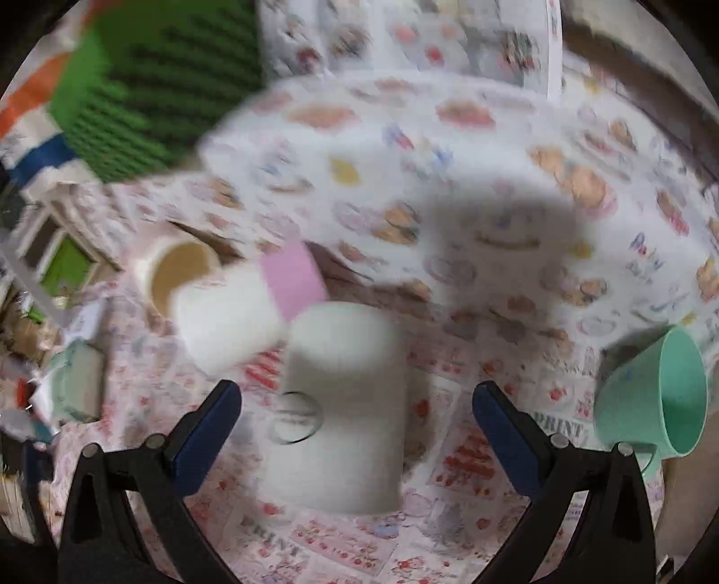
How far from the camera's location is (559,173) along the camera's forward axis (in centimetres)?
8.6

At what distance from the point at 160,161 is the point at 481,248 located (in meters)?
0.21

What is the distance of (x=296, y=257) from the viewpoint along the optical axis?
0.607 ft

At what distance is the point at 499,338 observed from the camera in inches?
7.96

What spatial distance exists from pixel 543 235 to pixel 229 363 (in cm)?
21.5

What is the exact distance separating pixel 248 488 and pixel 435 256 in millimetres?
221

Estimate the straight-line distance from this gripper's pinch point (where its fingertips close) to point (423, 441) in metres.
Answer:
0.09

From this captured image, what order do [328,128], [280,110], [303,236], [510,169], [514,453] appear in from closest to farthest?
[514,453], [510,169], [328,128], [280,110], [303,236]

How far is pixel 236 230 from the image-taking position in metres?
0.23

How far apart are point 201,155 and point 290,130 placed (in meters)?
0.07

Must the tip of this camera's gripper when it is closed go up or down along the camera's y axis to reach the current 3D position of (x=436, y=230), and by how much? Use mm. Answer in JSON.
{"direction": "up", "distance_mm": 77}

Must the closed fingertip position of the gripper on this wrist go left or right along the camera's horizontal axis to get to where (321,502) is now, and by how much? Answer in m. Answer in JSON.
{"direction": "left", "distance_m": 0.017}

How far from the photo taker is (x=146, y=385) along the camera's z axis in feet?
0.72

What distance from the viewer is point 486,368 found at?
193 mm

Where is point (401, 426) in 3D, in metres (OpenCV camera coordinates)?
(0.023, 0.065, 0.134)

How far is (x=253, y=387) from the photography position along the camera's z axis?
209mm

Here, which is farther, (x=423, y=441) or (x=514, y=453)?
(x=423, y=441)

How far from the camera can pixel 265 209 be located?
0.604 feet

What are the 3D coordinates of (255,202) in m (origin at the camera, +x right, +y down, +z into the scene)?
(-0.074, -0.072, 0.180)

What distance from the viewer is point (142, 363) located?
0.765 ft

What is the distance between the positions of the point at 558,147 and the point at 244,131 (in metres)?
0.17

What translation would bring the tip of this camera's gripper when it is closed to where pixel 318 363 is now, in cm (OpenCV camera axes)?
(-2.1, -0.6, 0.5)

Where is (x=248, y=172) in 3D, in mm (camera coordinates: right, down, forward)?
(-69, -82, 152)

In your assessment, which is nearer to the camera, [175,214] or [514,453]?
[514,453]

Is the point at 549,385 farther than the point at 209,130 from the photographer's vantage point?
Yes

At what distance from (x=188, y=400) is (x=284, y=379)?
0.467 feet

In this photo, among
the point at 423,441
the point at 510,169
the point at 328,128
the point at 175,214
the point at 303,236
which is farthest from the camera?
the point at 175,214
